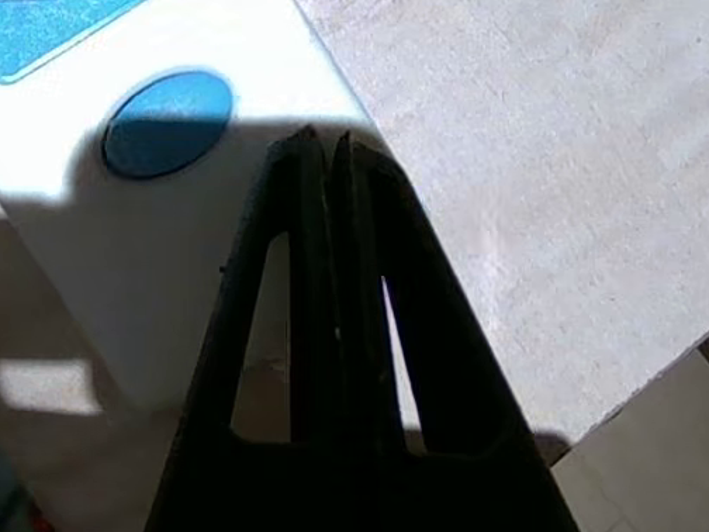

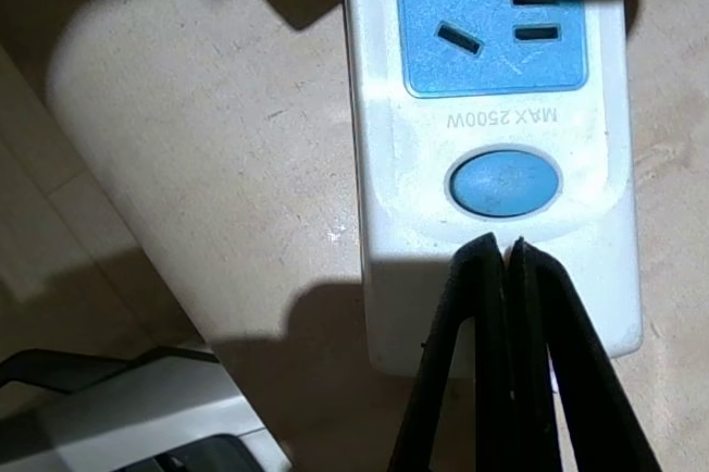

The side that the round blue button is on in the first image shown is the left.
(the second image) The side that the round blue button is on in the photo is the right.
